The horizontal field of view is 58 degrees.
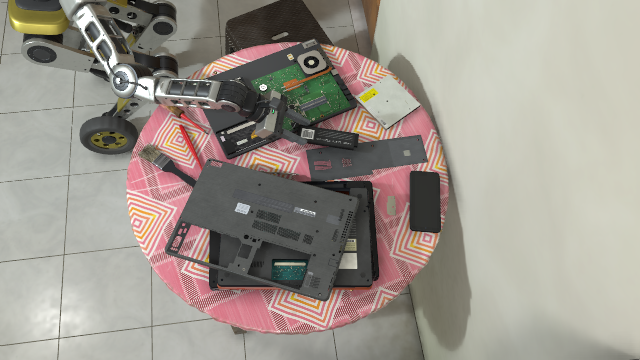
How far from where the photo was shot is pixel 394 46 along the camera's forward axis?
1910mm

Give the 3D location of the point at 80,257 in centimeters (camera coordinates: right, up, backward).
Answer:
(-86.6, -28.0, -207.3)

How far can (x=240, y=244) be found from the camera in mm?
1274

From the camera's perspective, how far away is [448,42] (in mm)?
1385

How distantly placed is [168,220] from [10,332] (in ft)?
3.231

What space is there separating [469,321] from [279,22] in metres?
1.202

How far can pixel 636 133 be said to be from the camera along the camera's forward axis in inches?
28.71

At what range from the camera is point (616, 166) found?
0.778m

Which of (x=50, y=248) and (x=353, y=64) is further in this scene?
(x=50, y=248)

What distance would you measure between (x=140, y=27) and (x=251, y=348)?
123.6 centimetres

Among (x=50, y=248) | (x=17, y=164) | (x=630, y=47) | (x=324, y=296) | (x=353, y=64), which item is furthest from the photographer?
(x=17, y=164)

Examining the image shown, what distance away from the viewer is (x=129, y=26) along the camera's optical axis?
209.2cm

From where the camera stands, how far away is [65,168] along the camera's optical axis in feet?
7.315

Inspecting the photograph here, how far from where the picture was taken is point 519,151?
1.066 metres

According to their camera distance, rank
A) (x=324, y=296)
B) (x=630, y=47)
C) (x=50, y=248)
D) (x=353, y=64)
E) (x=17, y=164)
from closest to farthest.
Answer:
(x=630, y=47) → (x=324, y=296) → (x=353, y=64) → (x=50, y=248) → (x=17, y=164)

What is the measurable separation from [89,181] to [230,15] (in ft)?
3.210

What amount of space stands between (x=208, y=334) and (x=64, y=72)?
4.252 feet

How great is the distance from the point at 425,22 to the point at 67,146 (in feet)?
4.940

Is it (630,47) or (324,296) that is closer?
(630,47)

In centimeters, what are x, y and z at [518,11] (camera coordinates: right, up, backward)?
(35.0, 29.7, -101.1)

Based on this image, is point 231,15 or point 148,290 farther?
point 231,15

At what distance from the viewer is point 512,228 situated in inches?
44.64

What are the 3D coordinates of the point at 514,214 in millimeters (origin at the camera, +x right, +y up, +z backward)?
(379, -67, -1118)
